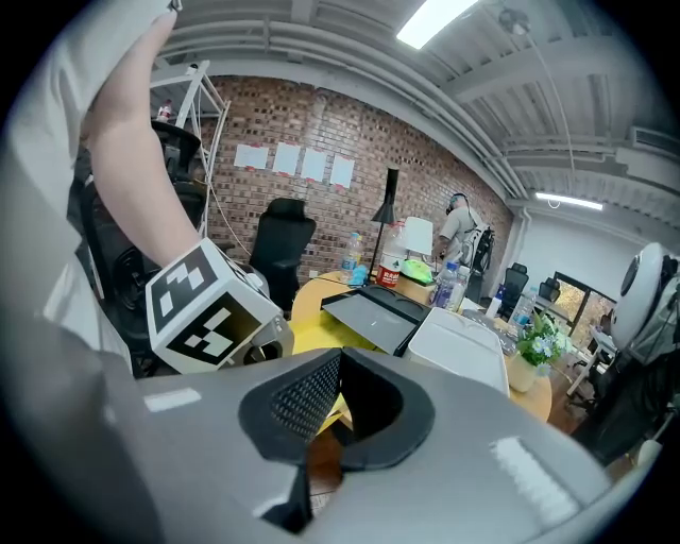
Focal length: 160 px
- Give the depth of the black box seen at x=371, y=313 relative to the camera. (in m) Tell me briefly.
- It's roughly 0.38 m from the lens.
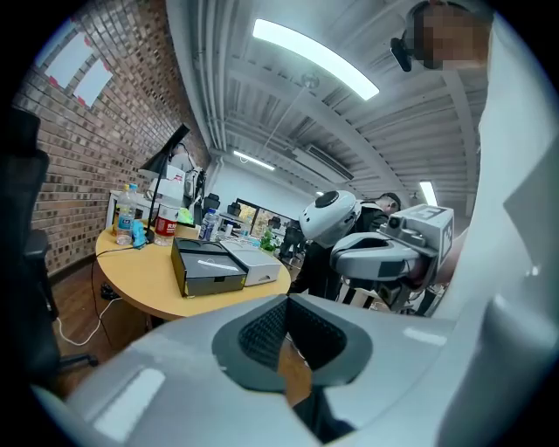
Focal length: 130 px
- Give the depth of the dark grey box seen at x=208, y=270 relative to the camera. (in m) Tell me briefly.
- It's roughly 0.34 m from the lens.
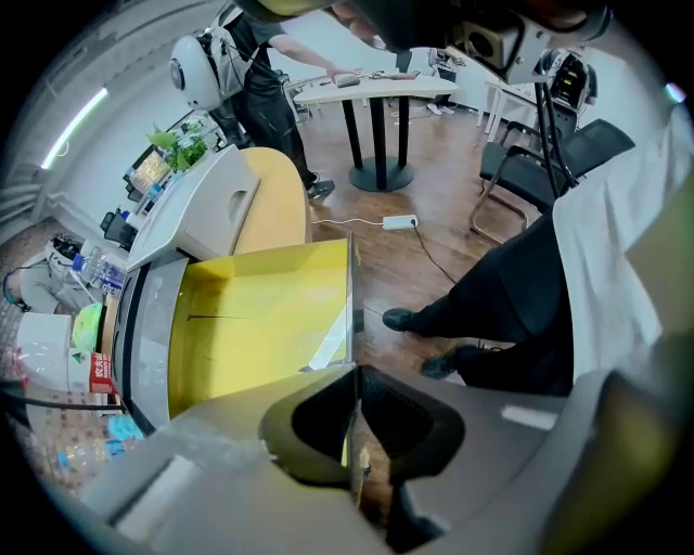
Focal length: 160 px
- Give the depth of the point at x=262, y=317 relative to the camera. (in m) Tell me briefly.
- It's roughly 0.15 m from the lens.
